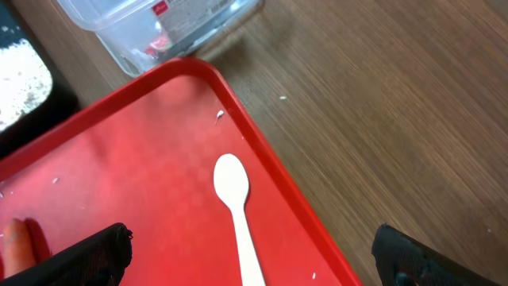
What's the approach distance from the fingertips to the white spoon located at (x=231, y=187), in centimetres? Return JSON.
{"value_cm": 15}

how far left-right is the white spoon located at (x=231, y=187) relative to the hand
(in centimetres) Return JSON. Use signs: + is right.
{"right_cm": -2}

